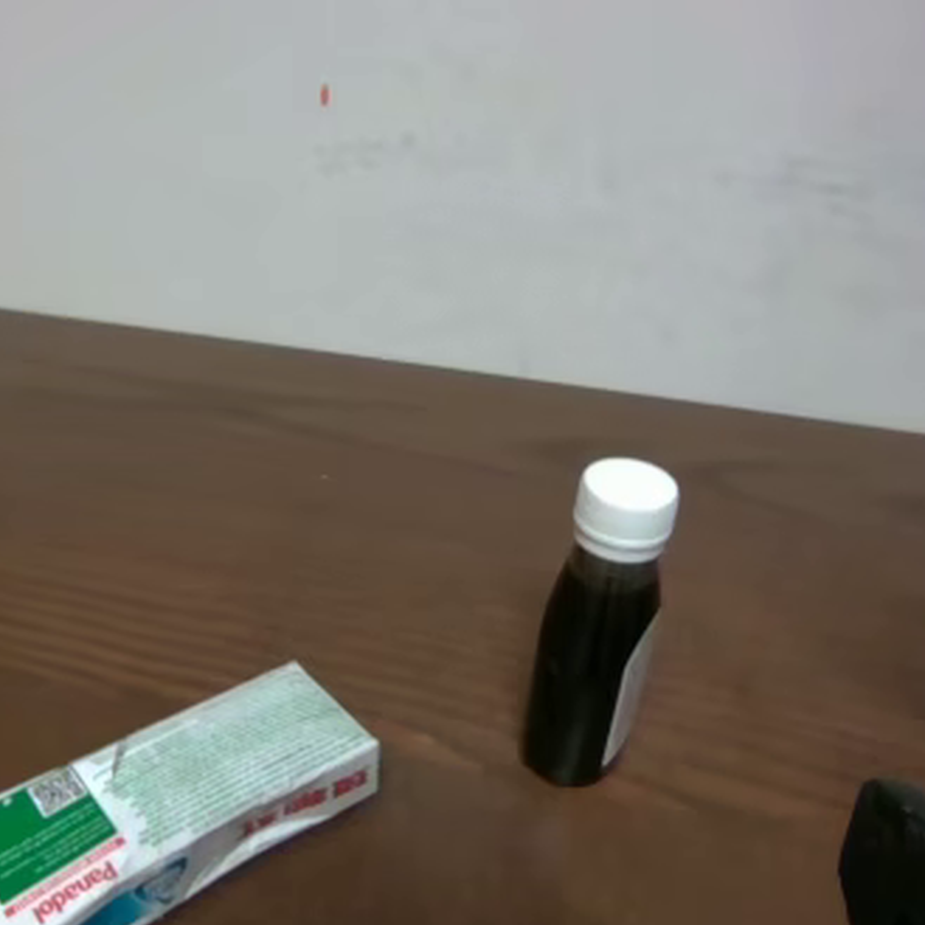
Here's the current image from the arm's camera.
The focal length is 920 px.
Is the white cap seen at 628,487 down or up from the bottle, going by the image? Answer: Up.
In image coordinates, is the bottle located right or left of the white box seen at 116,833? Answer: Right.
The white box seen at 116,833: which way does the white cap seen at 628,487 have to move to get there, right or left? Answer: Left.
